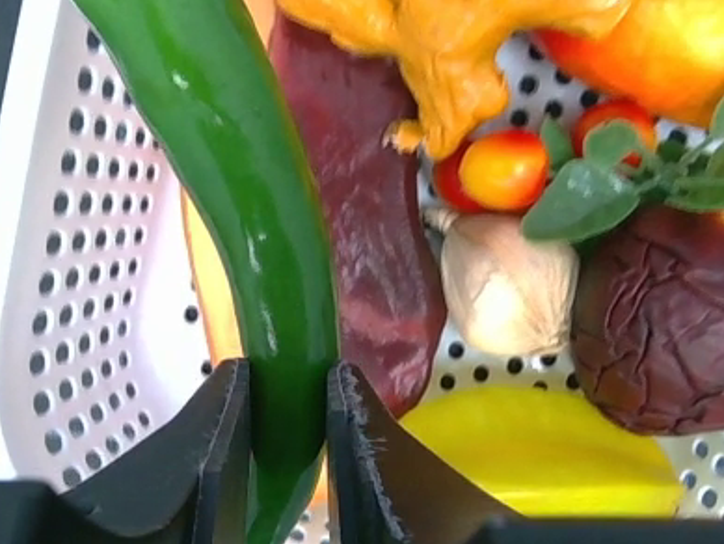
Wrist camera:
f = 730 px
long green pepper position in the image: (200, 86)
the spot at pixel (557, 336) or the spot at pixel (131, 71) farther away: spot at pixel (557, 336)
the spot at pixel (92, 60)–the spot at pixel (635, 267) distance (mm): 159
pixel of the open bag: Open bag not found
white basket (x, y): (21, 310)
